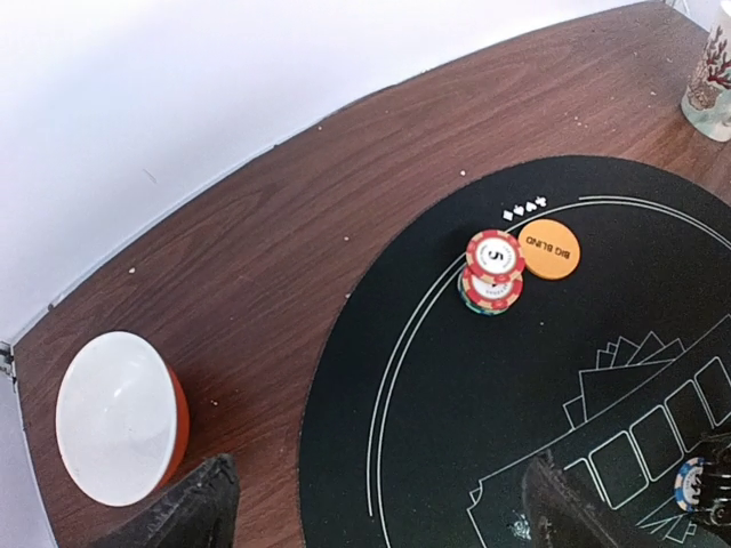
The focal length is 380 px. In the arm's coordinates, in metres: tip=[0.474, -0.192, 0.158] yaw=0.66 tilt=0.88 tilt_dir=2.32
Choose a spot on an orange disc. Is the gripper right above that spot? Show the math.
Orange disc: at (552, 251)
Going straight down, the gripper lands at: (407, 467)
Error right in the image ≈ 0.111 m
Error up in the image ≈ 0.143 m
Image right, in the arm's axes = (cos(yaw), sin(yaw)) = (cos(0.66), sin(0.66)) = (0.790, 0.613)
Image up, in the arm's axes = (-sin(yaw), cos(yaw)) = (-0.613, 0.790)
Move = error right × image right + error up × image up = 0.111 × (0.790, 0.613) + 0.143 × (-0.613, 0.790) = (0.000, 0.181) m
Goal = tip + move = (0.474, -0.192) + (0.000, 0.181) = (0.474, -0.011) m
Distance to move = √(0.000² + 0.181²) = 0.181 m
Lined up (within 0.02 m)? 0.181 ≥ 0.02, so no
